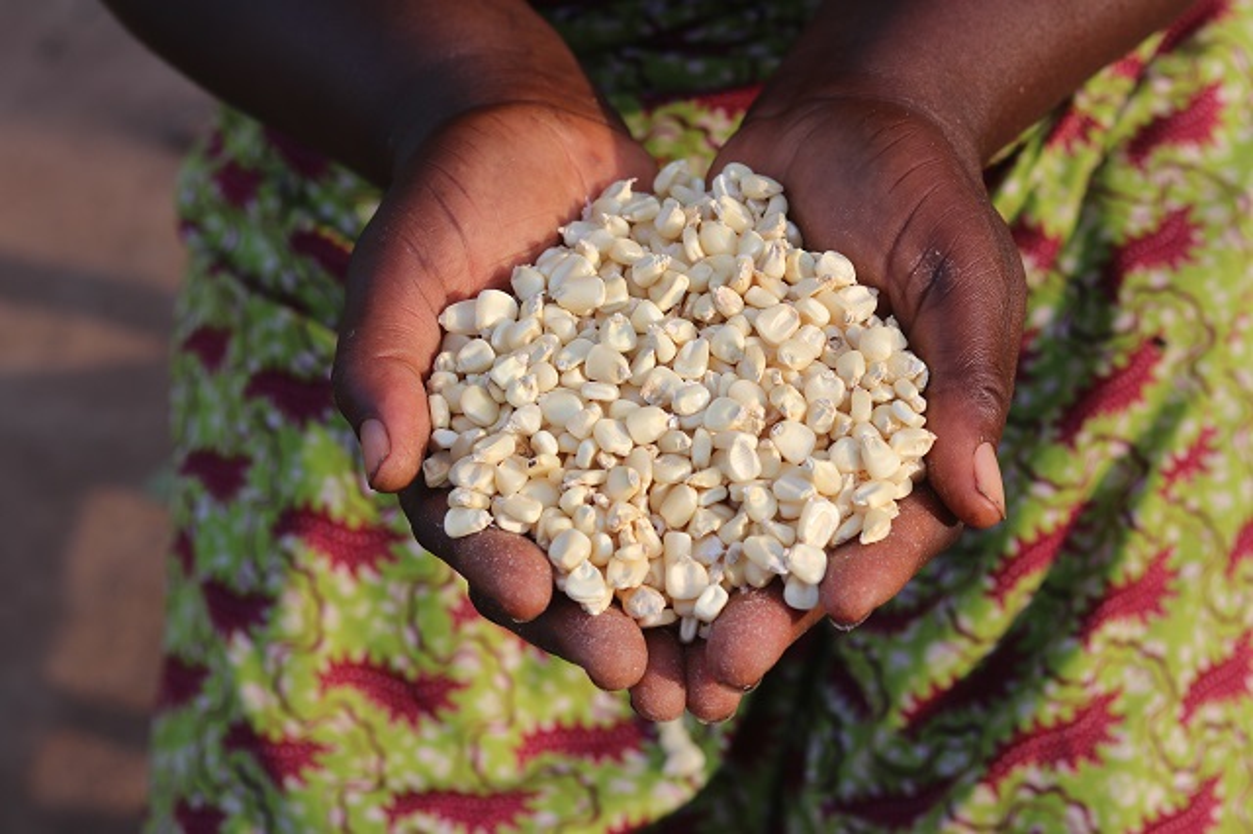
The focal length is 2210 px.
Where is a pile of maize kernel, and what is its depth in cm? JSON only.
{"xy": [678, 404], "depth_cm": 61.1}
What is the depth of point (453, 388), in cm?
61.3
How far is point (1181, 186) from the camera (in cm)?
69.2
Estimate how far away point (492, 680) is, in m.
0.687
